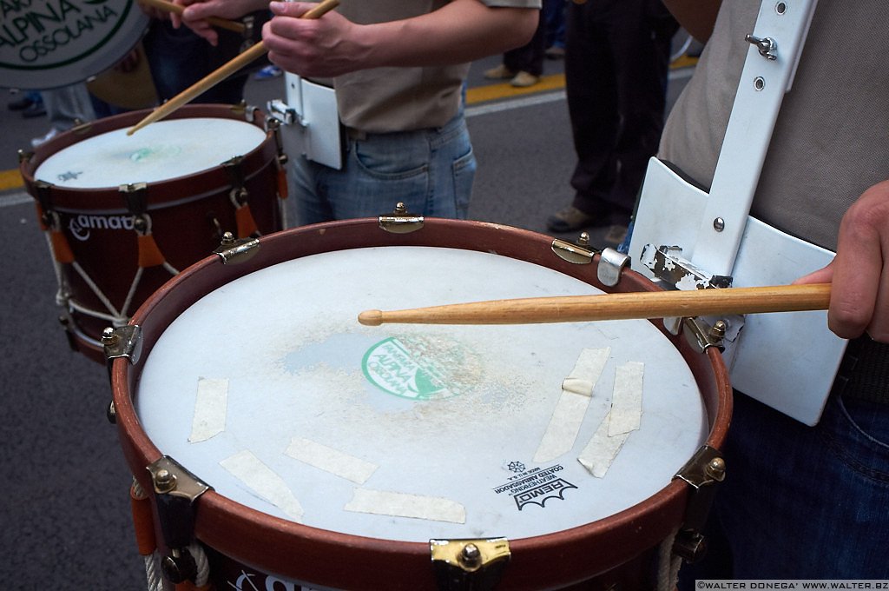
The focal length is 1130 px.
<question>Before I go further, how long is the white drumhead located at <406, 398>? (in m) Roughly is fine. Tell me briefly.</question>
<answer>Approximately 0.36 metres.</answer>
<question>Say the depth of the wooden drumstick located at <615, 308>. (in m) Roughly is fine. Tell me briefly.</question>
<answer>Roughly 0.67 metres.</answer>
